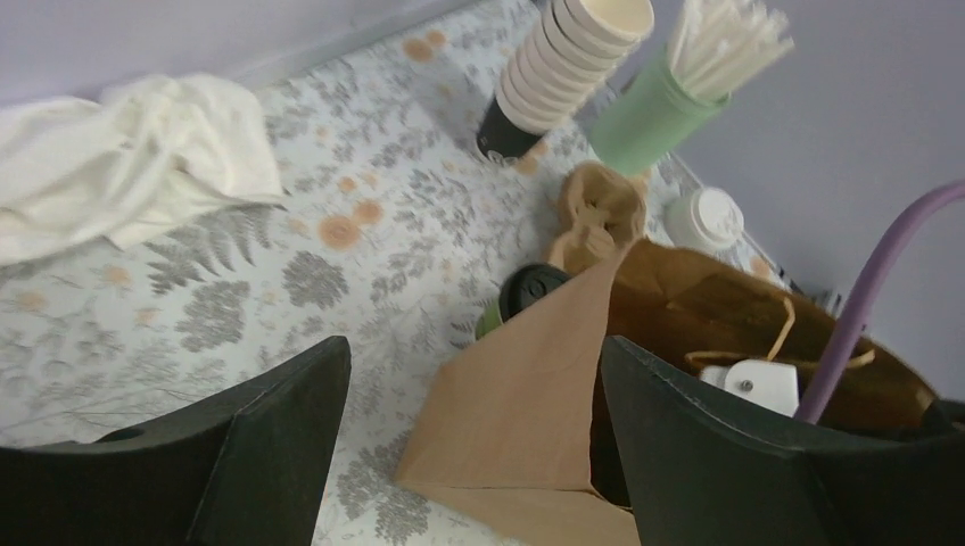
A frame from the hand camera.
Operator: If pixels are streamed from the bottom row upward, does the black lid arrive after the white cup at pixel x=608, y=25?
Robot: no
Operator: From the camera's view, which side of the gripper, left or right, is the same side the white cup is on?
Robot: right
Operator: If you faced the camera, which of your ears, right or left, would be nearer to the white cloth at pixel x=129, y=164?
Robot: right
